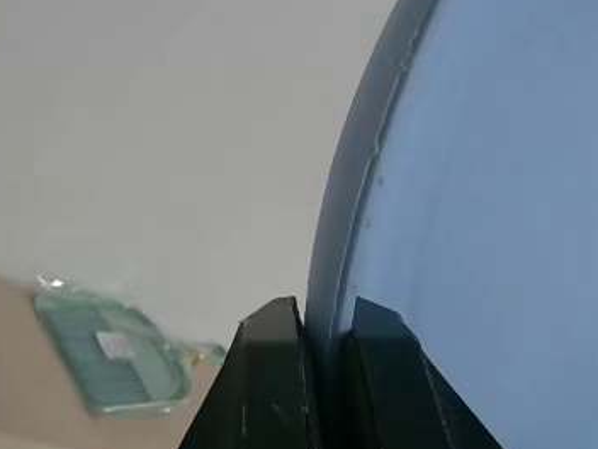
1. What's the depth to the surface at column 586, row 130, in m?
0.146 m
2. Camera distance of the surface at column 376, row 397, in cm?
7.1 cm
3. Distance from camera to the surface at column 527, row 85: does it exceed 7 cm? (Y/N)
Y
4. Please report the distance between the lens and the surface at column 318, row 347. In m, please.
0.081 m
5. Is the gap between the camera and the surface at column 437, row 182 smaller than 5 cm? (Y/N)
N
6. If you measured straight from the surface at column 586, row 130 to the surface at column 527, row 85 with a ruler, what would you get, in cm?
2.5 cm
